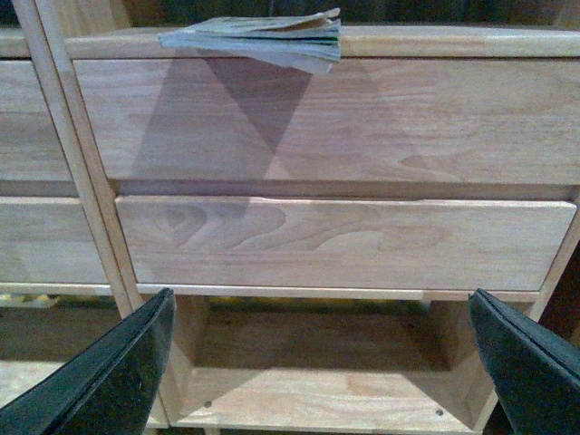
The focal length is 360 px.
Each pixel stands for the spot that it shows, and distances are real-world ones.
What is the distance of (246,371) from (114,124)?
1.774 ft

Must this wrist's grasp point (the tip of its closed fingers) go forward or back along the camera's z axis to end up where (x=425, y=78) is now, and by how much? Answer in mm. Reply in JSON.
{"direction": "forward", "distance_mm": 246}

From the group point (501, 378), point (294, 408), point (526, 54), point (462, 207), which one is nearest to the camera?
point (501, 378)

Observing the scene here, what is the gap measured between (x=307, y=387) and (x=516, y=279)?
0.427 m

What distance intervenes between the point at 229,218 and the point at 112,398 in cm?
37.8

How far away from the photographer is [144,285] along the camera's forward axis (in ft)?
1.700

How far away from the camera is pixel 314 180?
1.337 ft

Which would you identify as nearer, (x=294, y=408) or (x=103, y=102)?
(x=103, y=102)

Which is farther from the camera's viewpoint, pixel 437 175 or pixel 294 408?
pixel 294 408

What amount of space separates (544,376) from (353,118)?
0.326m

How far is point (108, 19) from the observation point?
16.44 inches

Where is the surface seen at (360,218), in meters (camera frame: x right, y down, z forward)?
(0.084, -0.004, 0.436)

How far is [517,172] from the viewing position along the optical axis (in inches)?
15.48

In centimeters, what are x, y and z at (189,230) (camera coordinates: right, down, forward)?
(-12.8, 1.1, 45.9)

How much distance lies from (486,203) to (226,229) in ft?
1.024

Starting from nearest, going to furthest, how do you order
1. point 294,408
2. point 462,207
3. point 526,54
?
1. point 526,54
2. point 462,207
3. point 294,408

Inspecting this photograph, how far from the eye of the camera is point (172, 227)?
0.458 metres

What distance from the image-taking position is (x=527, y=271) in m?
0.472

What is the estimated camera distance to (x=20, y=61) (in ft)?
1.180

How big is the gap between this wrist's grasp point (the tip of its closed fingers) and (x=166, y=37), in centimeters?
31.4

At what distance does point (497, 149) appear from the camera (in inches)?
15.02

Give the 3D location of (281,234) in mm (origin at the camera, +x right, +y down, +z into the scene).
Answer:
(-11, 15, 454)

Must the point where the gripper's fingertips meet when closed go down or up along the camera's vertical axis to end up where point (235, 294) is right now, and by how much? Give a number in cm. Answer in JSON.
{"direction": "down", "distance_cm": 8.2}

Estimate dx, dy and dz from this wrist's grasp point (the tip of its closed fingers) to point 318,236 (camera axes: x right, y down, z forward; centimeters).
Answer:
(2.8, -0.5, 35.3)

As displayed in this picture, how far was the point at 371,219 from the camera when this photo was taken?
43.5cm

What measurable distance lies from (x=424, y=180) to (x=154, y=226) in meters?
0.330

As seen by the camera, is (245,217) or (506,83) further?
(245,217)
